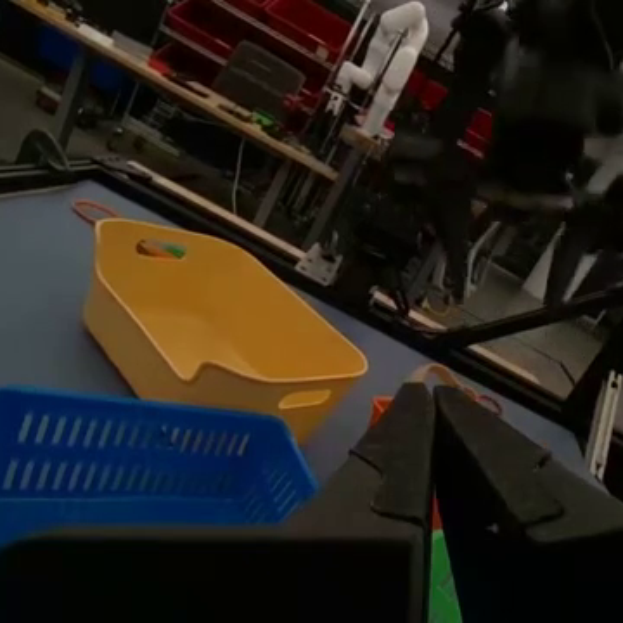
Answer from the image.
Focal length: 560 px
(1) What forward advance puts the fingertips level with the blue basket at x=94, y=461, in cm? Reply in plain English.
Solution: The axial distance from the jaws to the blue basket at x=94, y=461 is 15.0 centimetres.
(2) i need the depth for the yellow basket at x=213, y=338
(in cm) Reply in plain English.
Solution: The yellow basket at x=213, y=338 is at a depth of 50.6 centimetres.
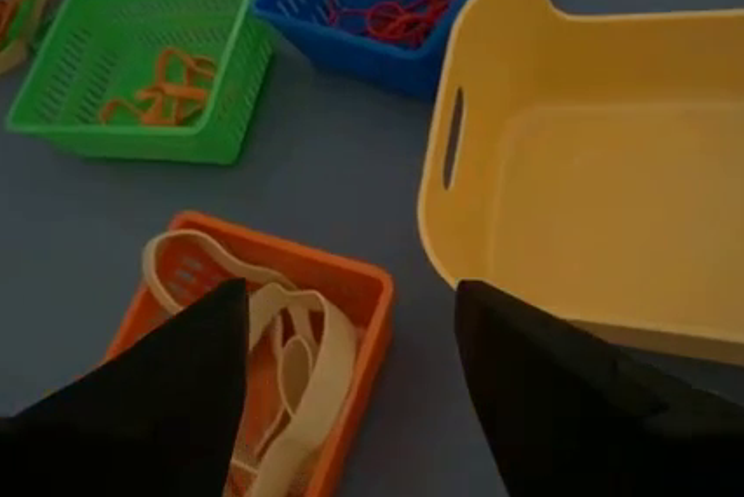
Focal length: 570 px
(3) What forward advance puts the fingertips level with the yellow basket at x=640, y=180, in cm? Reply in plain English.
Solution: The axial distance from the jaws to the yellow basket at x=640, y=180 is 14.4 centimetres.
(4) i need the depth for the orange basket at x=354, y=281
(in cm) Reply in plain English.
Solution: The orange basket at x=354, y=281 is at a depth of 23.3 centimetres.
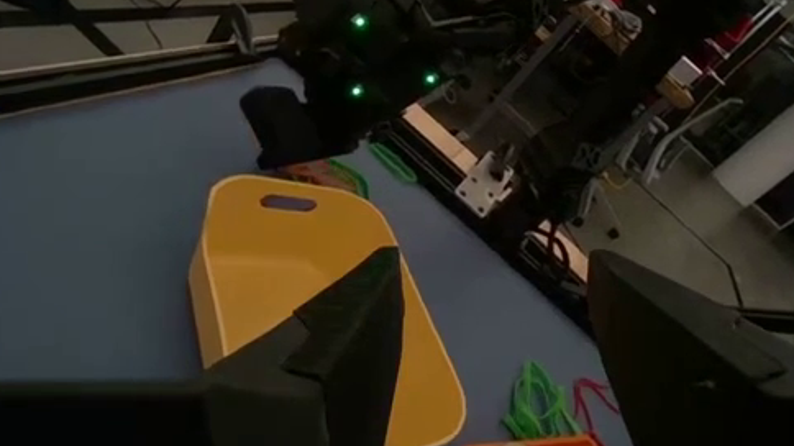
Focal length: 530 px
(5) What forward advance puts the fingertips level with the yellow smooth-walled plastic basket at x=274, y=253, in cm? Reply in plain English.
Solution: The axial distance from the jaws to the yellow smooth-walled plastic basket at x=274, y=253 is 29.2 centimetres.
